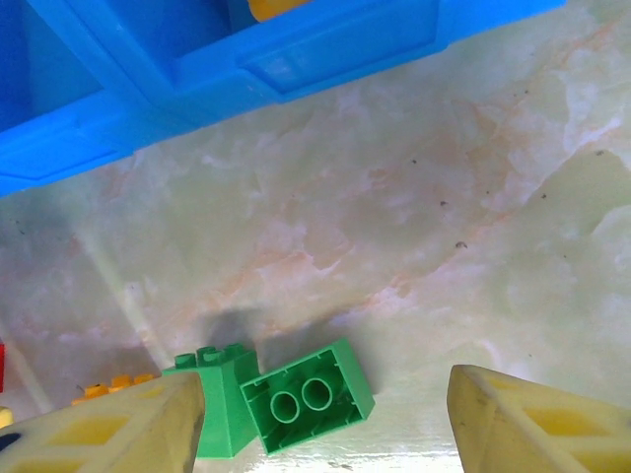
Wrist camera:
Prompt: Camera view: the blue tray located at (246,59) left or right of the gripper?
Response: left

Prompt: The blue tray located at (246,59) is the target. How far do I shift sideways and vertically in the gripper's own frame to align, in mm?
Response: left: 28 millimetres, up: 73 millimetres

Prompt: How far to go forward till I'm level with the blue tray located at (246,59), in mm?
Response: 84 millimetres

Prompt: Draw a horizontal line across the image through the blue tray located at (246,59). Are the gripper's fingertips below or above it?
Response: below

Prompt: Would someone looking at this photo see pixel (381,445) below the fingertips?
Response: yes

